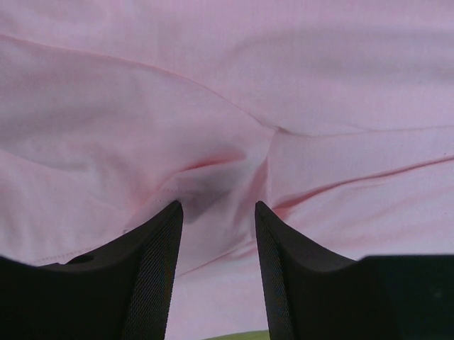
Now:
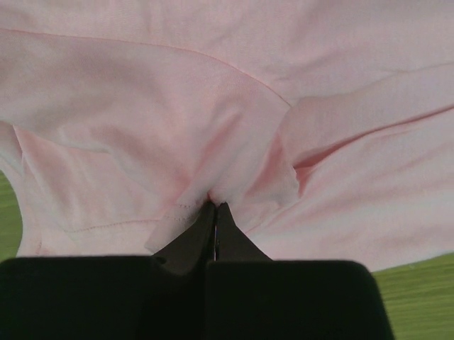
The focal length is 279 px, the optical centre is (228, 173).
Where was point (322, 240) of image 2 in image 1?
hidden
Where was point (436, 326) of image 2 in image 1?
out of view
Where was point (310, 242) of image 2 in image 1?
hidden
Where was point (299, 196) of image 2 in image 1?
hidden
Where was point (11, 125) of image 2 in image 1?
out of view
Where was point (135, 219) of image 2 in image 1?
hidden
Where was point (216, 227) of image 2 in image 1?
on the gripper
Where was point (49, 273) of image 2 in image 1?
on the gripper
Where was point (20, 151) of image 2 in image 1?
out of view
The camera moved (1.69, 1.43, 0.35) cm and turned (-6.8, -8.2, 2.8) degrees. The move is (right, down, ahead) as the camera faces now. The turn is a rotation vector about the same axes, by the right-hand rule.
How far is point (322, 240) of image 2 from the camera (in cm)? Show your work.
In image 1: hidden, so can't triangulate
Depth ≈ 19.6 cm
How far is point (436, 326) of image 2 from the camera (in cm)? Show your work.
In image 1: out of view, so can't triangulate
Depth ≈ 24.7 cm
